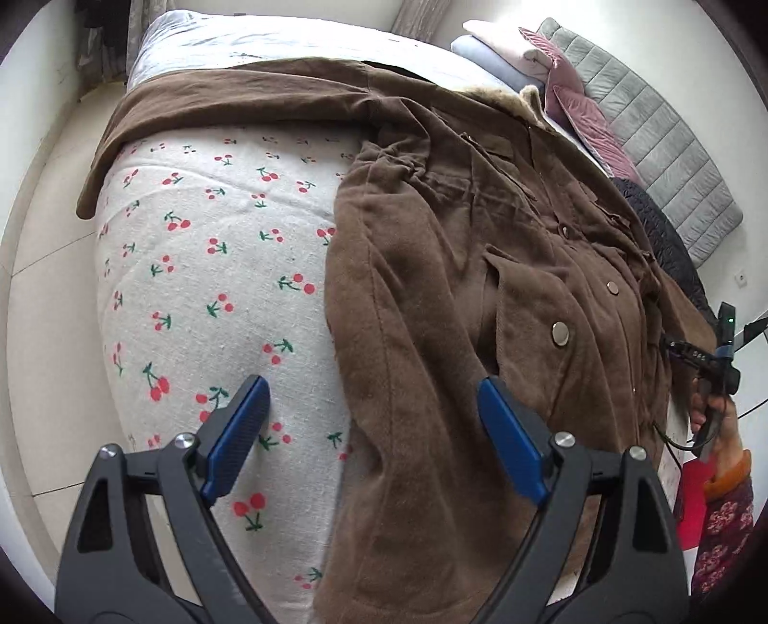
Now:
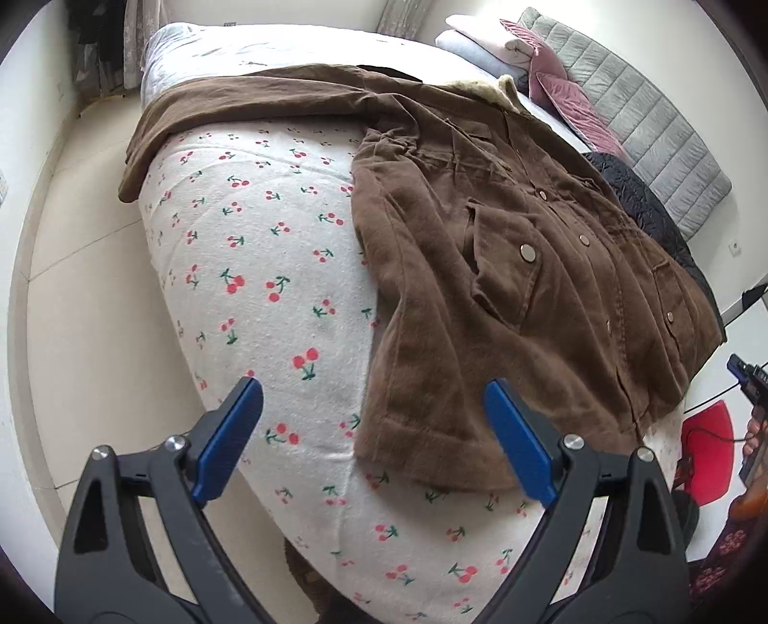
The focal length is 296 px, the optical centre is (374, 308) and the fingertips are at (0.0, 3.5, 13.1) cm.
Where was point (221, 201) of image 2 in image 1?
[151, 252]
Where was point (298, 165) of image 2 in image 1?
[264, 194]
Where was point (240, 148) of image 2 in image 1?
[192, 167]
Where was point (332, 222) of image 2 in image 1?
[299, 289]
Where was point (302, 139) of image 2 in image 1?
[278, 154]
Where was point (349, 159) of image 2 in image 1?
[336, 183]
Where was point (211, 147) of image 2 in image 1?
[159, 165]
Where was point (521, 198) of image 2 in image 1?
[548, 246]
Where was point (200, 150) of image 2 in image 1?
[146, 168]
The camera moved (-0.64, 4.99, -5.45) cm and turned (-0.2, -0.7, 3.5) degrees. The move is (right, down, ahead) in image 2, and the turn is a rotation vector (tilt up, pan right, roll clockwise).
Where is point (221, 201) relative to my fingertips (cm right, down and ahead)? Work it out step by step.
Match in image 1: (151, 252)
Lens distortion: too large to triangulate
Depth by eye ≈ 16.6 cm
Right of the camera ≈ -10.1 cm
Down from the camera ≈ -7.0 cm
From the fingertips = (right, down, depth) - fingertips = (-10.1, -7.0, 16.6) - (0.0, 3.5, 13.1) = (-10.1, -10.5, 3.5) cm
Would closing now pinch that exact spot? no
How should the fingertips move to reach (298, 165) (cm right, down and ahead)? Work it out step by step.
Match in image 1: (264, 194)
Lens distortion: noticeable, but triangulation still works here
Without the rotation = (264, 194) rotated by (0.2, 0.7, -3.5) degrees = (261, 200)
Shift in x = 261 - 298 = -37 px
Pixels from centre = 261 - 374 = -113 px
Depth = (focal length * move right - pixels from centre * move ahead) / shift = (296 * (-0.64) - (-113) * (-5.45)) / (-37) = (-189.44 - 615.85) / (-37) = -805.29 / (-37) = 21.8 cm
Right of the camera ≈ -6.2 cm
Down from the camera ≈ -11.7 cm
From the fingertips = (right, down, depth) - fingertips = (-6.2, -11.7, 21.8) - (0.0, 3.5, 13.1) = (-6.2, -15.2, 8.7) cm
Would closing now pinch that exact spot? no
